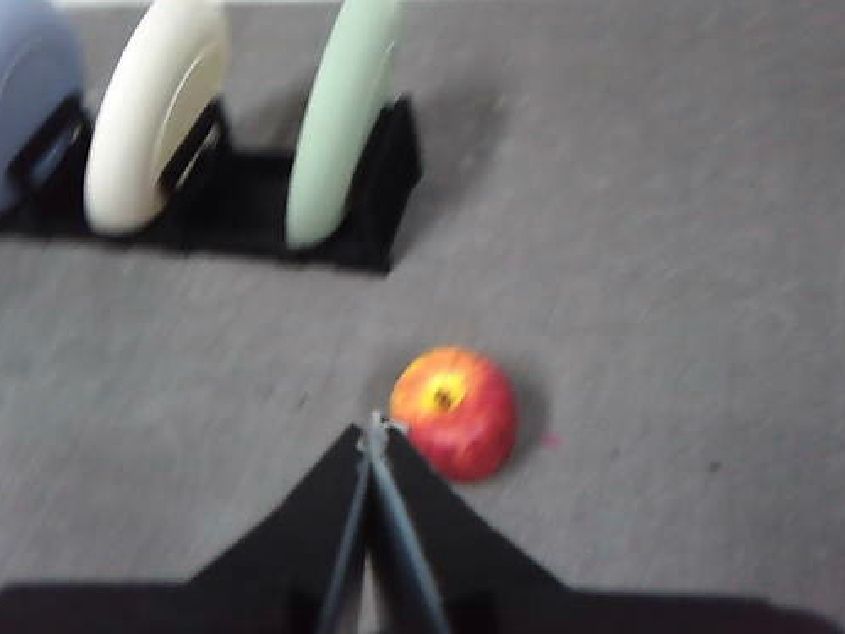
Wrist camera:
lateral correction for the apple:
right
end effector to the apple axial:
239 mm
